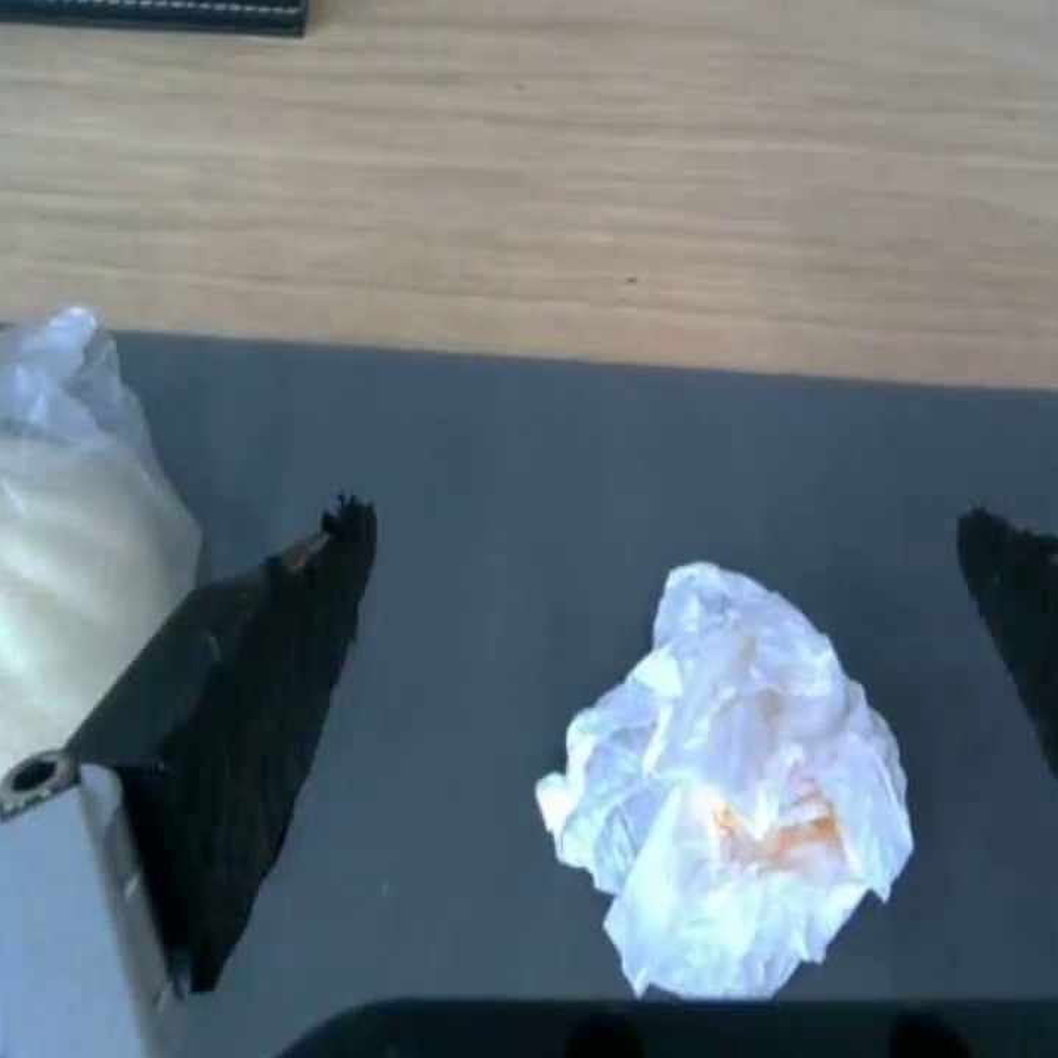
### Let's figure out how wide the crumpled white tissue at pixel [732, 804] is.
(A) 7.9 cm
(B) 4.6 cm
A

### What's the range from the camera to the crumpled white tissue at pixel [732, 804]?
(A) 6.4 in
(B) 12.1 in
A

